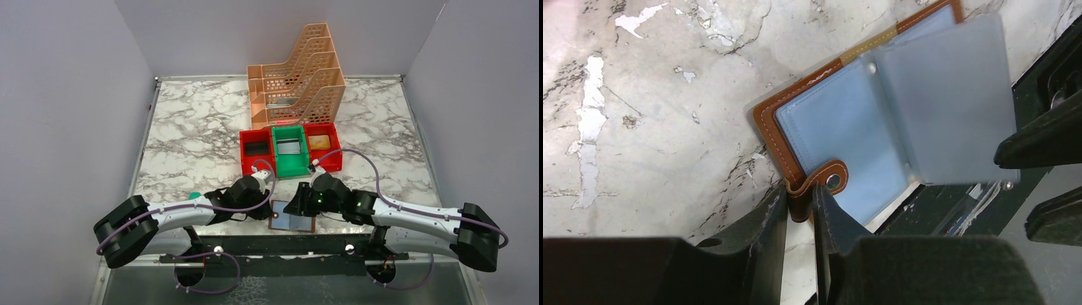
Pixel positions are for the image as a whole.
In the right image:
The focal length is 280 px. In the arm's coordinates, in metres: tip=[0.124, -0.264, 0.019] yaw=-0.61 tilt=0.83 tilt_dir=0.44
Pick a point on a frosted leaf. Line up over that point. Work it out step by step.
Frosted leaf: at (949, 102)
Spot straight below the gripper: (802, 190)
Offset right in the image ≈ 0.074 m
Offset up in the image ≈ 0.047 m
Image right, in the arm's axes = (cos(yaw), sin(yaw)) = (cos(-0.61), sin(-0.61)) = (0.820, -0.573)
Image up, in the arm's axes = (-sin(yaw), cos(yaw)) = (0.573, 0.820)
Move = offset right * image right + offset up * image up = 0.074 * (0.820, -0.573) + 0.047 * (0.573, 0.820) = (0.088, -0.004) m
New position = tip + move = (0.124, -0.264) + (0.088, -0.004) = (0.212, -0.268) m
Distance to move = sqrt(0.088^2 + (-0.004)^2) = 0.088 m
Lined up already (within 0.02 m)? 0.088 >= 0.02, so no
